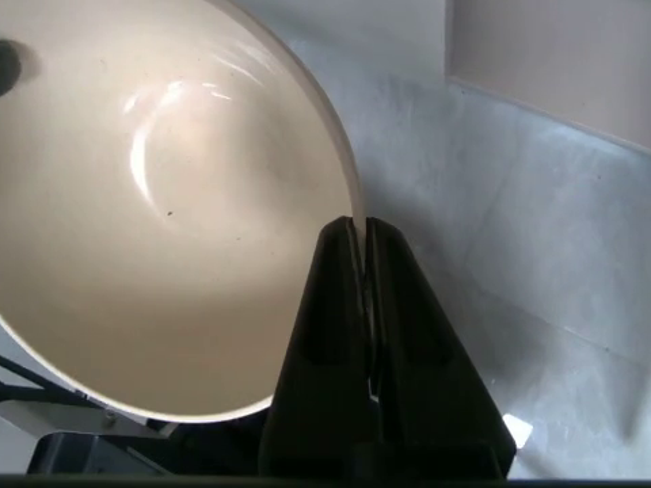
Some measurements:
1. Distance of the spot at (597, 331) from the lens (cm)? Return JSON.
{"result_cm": 62.3}
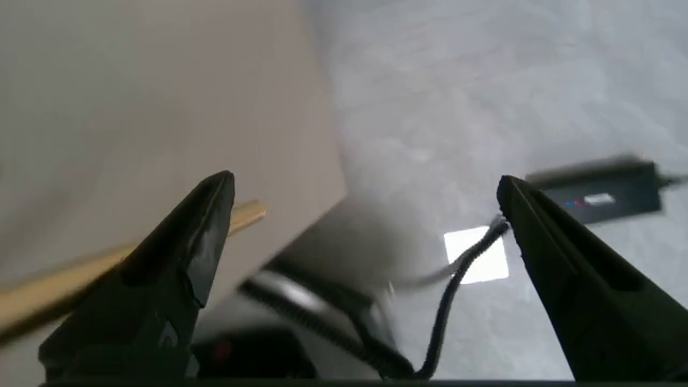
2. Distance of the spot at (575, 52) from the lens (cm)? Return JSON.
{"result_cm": 63.4}
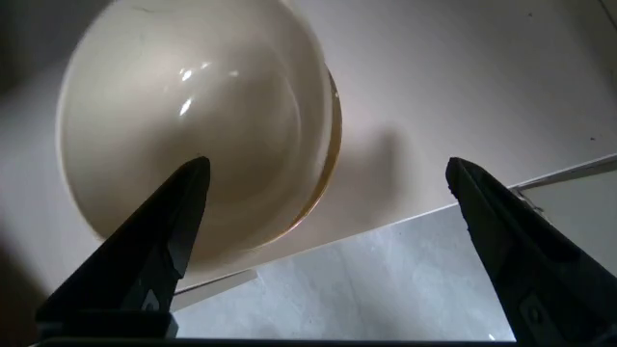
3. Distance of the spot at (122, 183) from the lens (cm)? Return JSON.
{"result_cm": 17.5}
